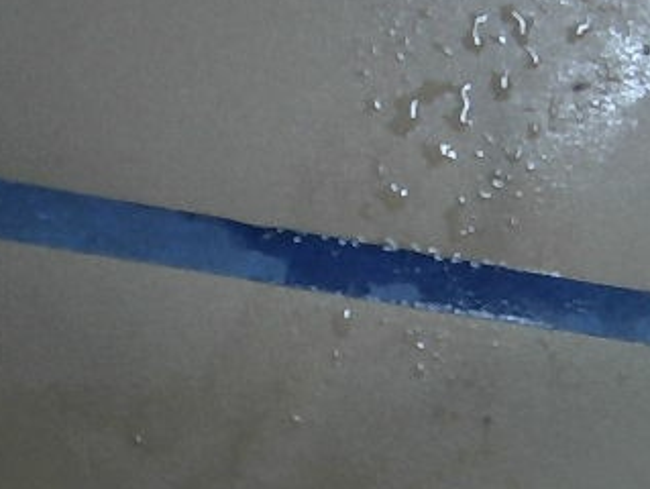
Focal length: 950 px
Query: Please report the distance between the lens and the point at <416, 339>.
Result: 6.6 in
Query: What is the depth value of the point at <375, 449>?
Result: 6.4 in
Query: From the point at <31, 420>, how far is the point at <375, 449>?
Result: 2.2 in
